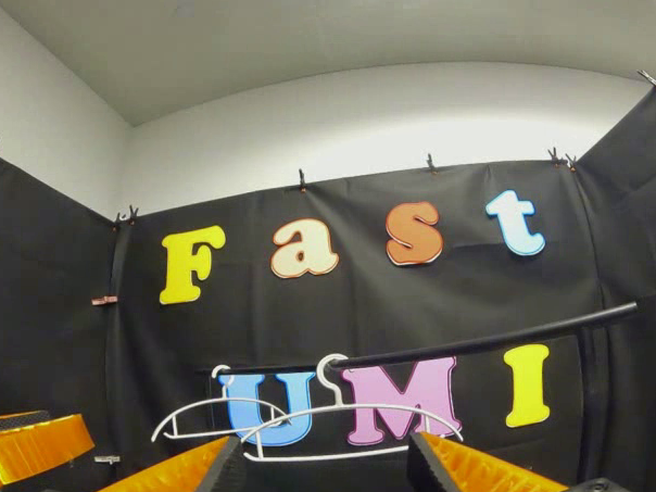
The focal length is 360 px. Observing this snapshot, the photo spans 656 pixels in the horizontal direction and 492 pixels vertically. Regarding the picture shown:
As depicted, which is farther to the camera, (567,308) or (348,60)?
(348,60)

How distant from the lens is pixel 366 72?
2.17 m

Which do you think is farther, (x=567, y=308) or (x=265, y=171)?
(x=265, y=171)

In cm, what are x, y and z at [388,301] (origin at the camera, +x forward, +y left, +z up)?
(108.3, -19.4, -19.8)

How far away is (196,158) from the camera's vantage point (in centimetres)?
198.2

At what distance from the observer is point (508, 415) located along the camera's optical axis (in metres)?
0.83

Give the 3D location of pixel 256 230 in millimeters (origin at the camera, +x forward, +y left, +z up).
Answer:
(1250, 259, 66)

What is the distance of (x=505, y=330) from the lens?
3.208 feet

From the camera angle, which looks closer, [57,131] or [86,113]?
[57,131]

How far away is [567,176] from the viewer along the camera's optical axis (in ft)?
4.03

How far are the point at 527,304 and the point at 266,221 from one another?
98.0 centimetres

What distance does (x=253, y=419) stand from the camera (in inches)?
37.24

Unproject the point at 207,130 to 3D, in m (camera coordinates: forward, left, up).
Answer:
(2.091, 0.779, 0.881)

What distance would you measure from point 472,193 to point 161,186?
1708 millimetres

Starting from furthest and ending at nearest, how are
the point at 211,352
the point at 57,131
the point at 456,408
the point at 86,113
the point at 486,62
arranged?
1. the point at 486,62
2. the point at 86,113
3. the point at 57,131
4. the point at 211,352
5. the point at 456,408

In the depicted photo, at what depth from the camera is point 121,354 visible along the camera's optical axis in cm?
104.3

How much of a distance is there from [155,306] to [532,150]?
69.63 inches

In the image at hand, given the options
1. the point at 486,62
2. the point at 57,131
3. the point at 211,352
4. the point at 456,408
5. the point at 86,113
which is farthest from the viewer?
the point at 486,62

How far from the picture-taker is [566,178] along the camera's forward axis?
122.1 centimetres

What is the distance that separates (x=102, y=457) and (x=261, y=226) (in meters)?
1.15

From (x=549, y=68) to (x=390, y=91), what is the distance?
151.5cm

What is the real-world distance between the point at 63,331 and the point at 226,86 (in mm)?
2129

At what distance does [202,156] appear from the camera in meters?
1.98
